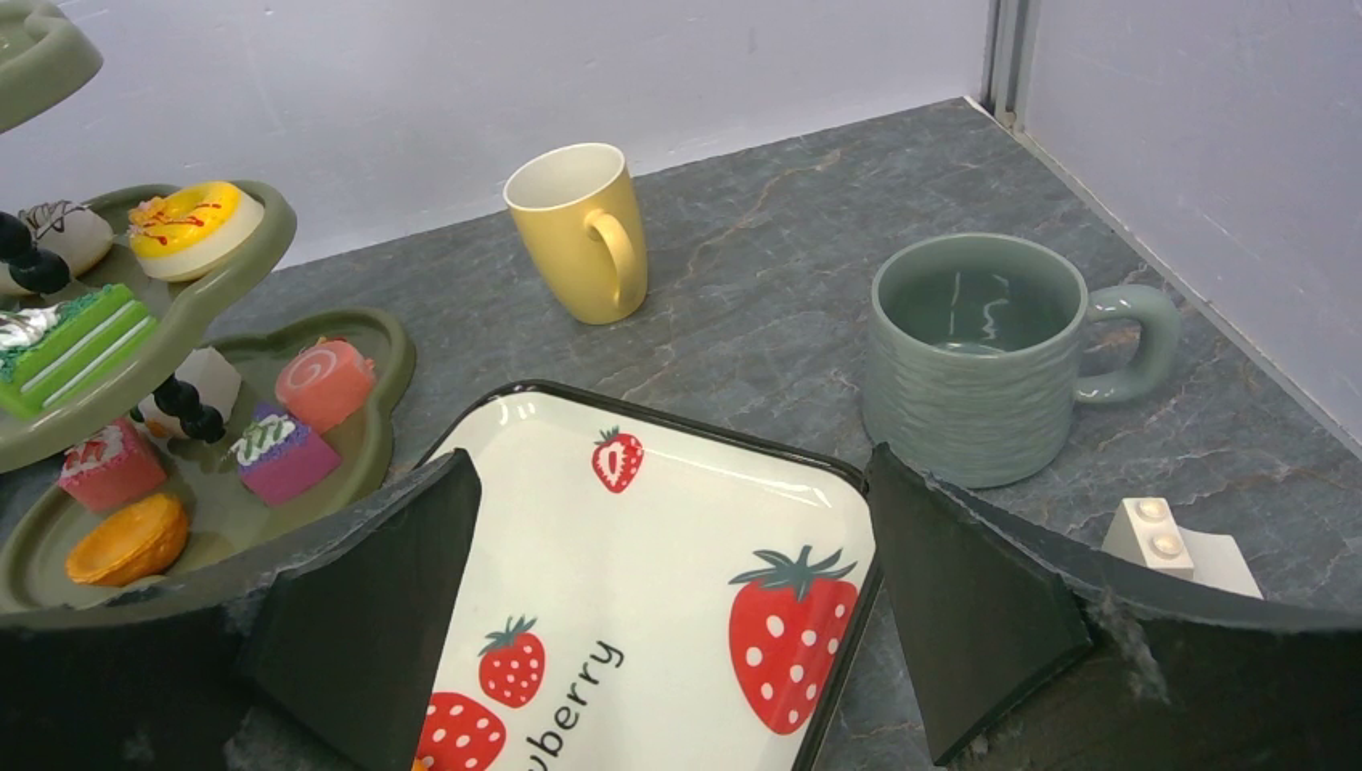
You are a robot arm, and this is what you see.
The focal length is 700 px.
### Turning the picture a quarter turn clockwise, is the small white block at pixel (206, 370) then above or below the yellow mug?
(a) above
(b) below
a

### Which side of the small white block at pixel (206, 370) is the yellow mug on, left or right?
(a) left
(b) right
b

